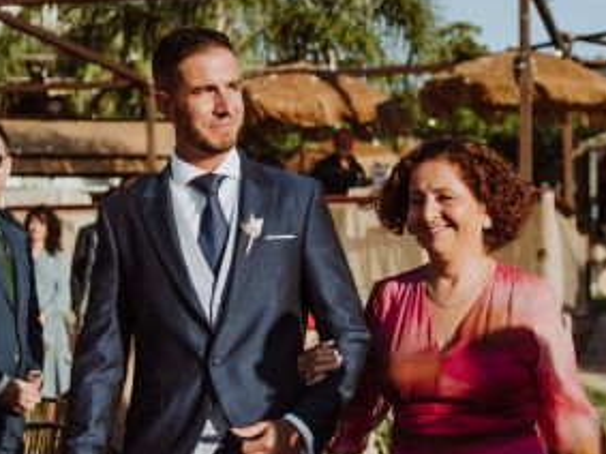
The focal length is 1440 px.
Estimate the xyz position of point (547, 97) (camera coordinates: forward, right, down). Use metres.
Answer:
(15.81, 2.68, -1.42)

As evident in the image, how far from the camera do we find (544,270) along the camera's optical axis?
11.4 meters

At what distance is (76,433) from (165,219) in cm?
60

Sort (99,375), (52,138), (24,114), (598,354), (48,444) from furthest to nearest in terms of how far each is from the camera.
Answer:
(24,114)
(52,138)
(598,354)
(48,444)
(99,375)

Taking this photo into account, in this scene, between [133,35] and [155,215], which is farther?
[133,35]

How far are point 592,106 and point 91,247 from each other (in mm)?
6649

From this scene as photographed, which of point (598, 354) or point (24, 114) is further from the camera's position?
point (24, 114)

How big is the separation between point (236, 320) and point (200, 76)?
64 cm

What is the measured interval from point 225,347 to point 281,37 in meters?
17.7

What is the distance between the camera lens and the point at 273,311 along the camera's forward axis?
146 inches

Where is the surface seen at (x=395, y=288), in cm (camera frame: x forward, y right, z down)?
(418, 27, 18)

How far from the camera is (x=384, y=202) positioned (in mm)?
4357

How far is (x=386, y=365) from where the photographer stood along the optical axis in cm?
403

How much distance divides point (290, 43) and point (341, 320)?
17521mm

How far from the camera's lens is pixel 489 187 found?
4.09 m

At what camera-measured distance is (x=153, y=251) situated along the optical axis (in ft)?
12.3

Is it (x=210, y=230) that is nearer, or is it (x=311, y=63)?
(x=210, y=230)

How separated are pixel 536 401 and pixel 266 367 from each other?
80 cm

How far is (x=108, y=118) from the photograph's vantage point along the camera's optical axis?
26.8m

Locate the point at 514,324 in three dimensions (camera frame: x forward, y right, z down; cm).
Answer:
(392, 58, 27)

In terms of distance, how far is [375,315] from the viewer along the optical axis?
4153 millimetres

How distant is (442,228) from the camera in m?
4.01

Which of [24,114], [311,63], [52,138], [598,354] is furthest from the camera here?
[24,114]
